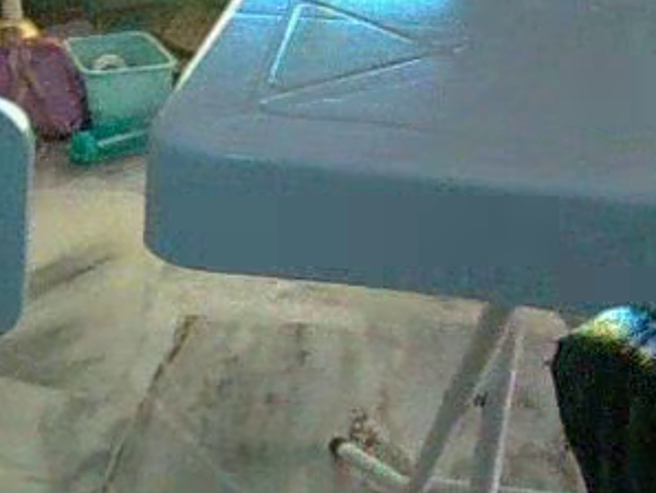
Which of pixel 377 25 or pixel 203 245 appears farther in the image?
pixel 377 25

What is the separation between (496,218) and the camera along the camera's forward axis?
11.09 inches

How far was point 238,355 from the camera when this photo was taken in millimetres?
1427

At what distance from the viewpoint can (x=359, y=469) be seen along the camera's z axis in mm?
1220

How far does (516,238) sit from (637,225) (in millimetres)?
34

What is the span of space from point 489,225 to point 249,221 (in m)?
0.074

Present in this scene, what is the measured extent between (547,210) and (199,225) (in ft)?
0.349

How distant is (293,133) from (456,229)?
6.0cm

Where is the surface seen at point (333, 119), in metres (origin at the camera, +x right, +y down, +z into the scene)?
(0.001, -0.042, 0.305)

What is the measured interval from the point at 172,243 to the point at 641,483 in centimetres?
21.9

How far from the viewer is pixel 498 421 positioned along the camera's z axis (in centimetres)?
78.9

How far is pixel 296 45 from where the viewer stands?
0.370 m

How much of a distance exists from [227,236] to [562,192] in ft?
0.336

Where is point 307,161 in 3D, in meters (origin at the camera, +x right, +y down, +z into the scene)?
(-0.007, -0.025, 0.276)

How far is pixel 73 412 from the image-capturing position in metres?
1.272

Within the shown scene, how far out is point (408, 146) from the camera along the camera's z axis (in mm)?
292

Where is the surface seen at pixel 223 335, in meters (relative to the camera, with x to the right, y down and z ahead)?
(-0.175, 0.149, 1.470)

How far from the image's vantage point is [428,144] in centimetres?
29.5

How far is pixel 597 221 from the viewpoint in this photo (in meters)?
0.280
